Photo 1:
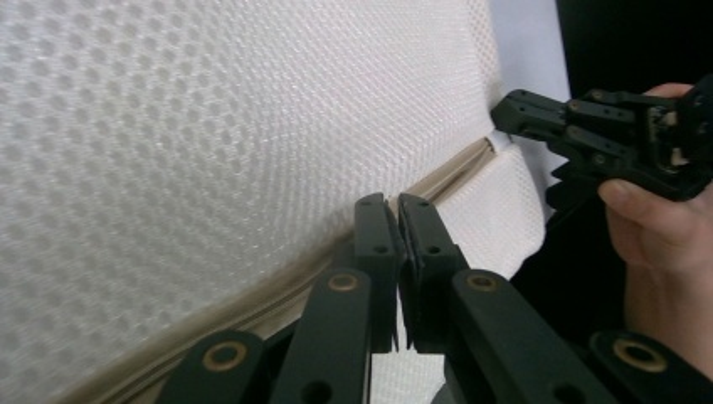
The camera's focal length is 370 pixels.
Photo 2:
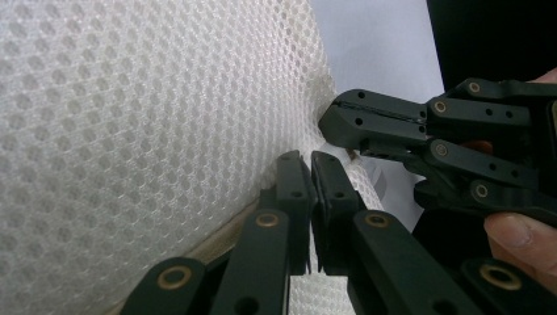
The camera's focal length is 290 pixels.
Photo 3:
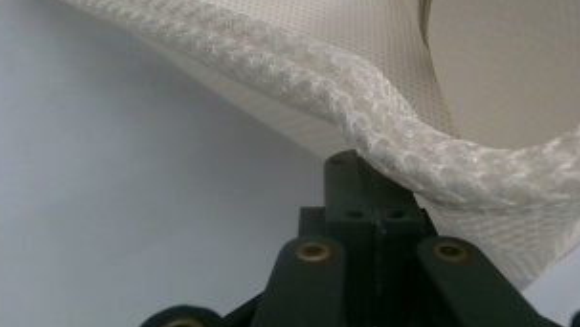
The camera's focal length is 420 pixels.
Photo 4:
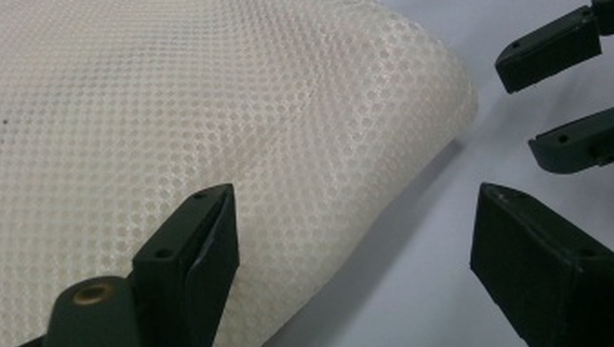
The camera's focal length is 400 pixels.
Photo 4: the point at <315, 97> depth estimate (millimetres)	159
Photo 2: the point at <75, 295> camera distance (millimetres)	67
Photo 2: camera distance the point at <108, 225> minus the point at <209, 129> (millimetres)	-22
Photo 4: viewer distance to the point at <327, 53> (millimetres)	165
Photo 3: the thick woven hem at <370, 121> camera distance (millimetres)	90
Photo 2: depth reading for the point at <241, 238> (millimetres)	63
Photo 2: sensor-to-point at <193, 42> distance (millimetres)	92
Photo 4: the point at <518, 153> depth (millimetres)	198
